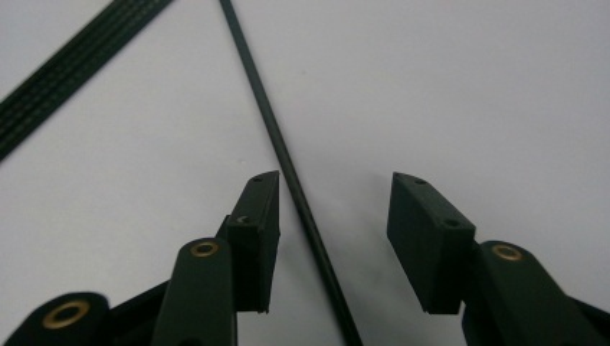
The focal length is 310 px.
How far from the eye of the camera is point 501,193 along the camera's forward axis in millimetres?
122

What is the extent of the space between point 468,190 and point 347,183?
0.048 meters

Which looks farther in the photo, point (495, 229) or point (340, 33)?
point (340, 33)

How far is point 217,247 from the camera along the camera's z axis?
66mm

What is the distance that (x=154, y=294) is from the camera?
0.063m

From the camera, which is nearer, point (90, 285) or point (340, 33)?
point (90, 285)

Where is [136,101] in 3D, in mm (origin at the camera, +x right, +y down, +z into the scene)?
(-79, -33, 147)

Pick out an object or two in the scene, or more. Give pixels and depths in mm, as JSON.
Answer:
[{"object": "thin black rod", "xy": [288, 162], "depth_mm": 130}]

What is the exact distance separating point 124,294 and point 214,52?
11.5cm

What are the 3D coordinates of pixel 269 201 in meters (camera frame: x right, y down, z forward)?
(-0.009, 0.007, 0.079)

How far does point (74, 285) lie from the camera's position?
11.4 cm

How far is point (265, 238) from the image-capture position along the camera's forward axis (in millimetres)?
71

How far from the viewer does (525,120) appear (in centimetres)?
13.5

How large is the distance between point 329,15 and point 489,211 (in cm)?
12.3

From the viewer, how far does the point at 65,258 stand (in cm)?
11.8

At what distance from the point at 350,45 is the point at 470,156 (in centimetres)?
7.8

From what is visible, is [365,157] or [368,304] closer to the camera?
[368,304]

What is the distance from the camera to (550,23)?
0.157 metres
